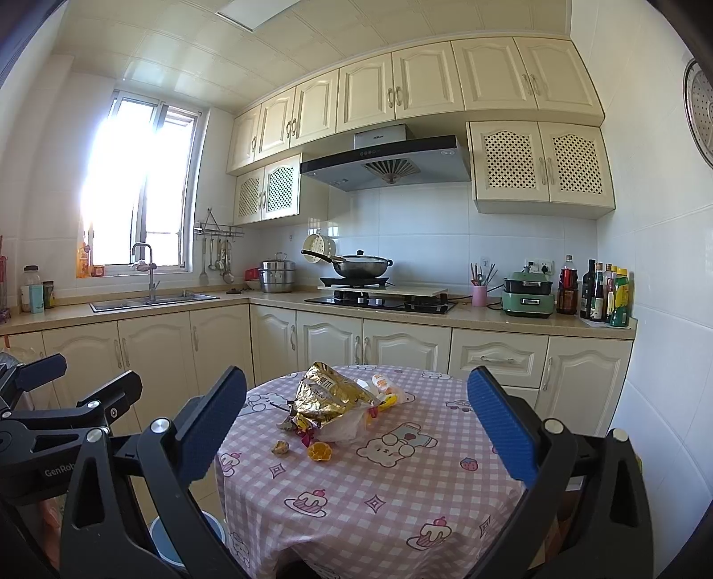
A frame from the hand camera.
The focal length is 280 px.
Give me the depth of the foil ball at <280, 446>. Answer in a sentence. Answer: The distance between the lens and the foil ball at <280, 446> is 360 millimetres.
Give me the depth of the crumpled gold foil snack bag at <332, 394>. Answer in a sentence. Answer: The distance between the lens and the crumpled gold foil snack bag at <332, 394> is 383 millimetres.
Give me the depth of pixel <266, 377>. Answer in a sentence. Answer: The distance between the lens and pixel <266, 377> is 1633 millimetres.
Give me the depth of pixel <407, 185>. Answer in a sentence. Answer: The distance between the lens and pixel <407, 185> is 1689 millimetres.
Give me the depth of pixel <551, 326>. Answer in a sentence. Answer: The distance between the lens and pixel <551, 326> is 845 millimetres.
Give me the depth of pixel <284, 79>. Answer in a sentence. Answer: The distance between the lens and pixel <284, 79> is 1528 millimetres.
